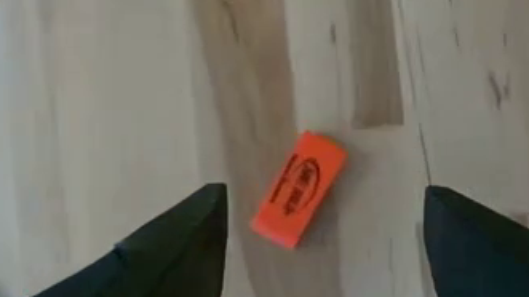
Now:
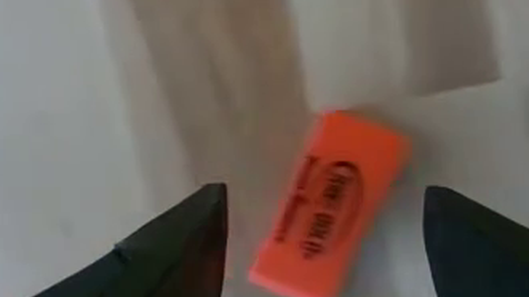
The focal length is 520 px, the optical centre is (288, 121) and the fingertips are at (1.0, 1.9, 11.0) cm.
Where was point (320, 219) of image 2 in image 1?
[295, 192]
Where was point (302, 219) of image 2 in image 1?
[285, 191]
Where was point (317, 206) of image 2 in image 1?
[294, 184]
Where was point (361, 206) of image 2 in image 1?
[318, 187]
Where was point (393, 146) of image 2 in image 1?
[339, 155]
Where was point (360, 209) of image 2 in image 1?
[317, 189]
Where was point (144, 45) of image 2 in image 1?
[211, 89]
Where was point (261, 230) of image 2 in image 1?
[262, 195]
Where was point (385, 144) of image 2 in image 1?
[335, 153]
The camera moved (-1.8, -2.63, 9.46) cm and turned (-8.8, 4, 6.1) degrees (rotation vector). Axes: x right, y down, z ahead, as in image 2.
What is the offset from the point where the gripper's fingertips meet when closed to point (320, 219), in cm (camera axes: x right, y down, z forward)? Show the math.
Match in image 1: (295, 192)
Lens distortion: small
With the camera's turn undone = (295, 192) rotated by (8.8, -4, -6.1) degrees = (262, 113)
Shift in y = 113 - 219 = -106 px
Pixels from centre = 113 - 121 = -8 px
Depth = (focal length * move down - pixels from centre * move ahead) / shift = (520 * (-2.63) - (-8) * 9.46) / (-106) = (-1367.6 - (-75.68)) / (-106) = -1291.92 / (-106) = 12.2 cm
Right of the camera = (x - centre x) * depth / focal length = (320 - 288) * 12.2 / 520 = 0.8 cm
Down from the camera = (y - centre y) * depth / focal length = (219 - 121) * 12.2 / 520 = 2.3 cm
Offset = (right, down, depth) - fingertips = (0.8, 2.3, 12.2) - (1.0, 1.9, 11.0) = (-0.2, 0.4, 1.2) cm
Between the fingers? maybe
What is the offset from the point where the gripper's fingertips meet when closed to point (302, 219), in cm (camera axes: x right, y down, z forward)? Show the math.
Match in image 1: (285, 191)
Lens distortion: small
With the camera's turn undone = (285, 191) rotated by (8.8, -4, -6.1) degrees = (252, 113)
Shift in y = 113 - 219 = -106 px
Pixels from centre = 113 - 121 = -8 px
Depth = (focal length * move down - pixels from centre * move ahead) / shift = (520 * (-2.63) - (-8) * 9.46) / (-106) = (-1367.6 - (-75.68)) / (-106) = -1291.92 / (-106) = 12.2 cm
Right of the camera = (x - centre x) * depth / focal length = (302 - 288) * 12.2 / 520 = 0.3 cm
Down from the camera = (y - centre y) * depth / focal length = (219 - 121) * 12.2 / 520 = 2.3 cm
Offset = (right, down, depth) - fingertips = (0.3, 2.3, 12.2) - (1.0, 1.9, 11.0) = (-0.7, 0.4, 1.2) cm
Between the fingers? maybe
